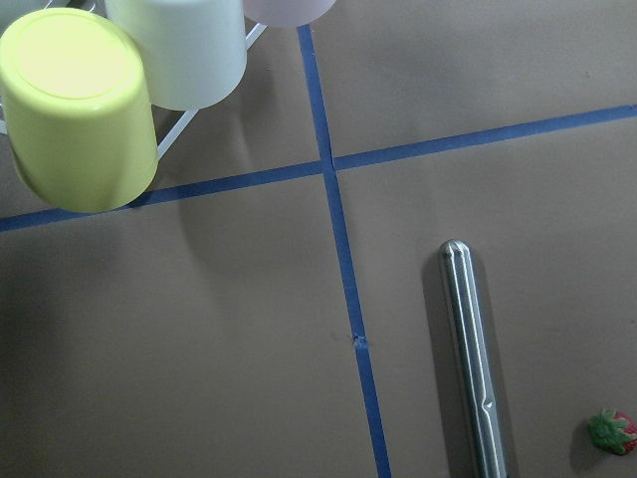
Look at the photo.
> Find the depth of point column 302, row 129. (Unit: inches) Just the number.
13.6
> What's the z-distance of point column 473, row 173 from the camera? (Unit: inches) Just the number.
13.6
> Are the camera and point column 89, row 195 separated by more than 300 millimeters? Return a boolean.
false
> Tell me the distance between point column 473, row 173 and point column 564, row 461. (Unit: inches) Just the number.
9.0
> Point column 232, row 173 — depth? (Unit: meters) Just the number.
0.345
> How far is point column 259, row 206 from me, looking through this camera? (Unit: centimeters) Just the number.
34.5
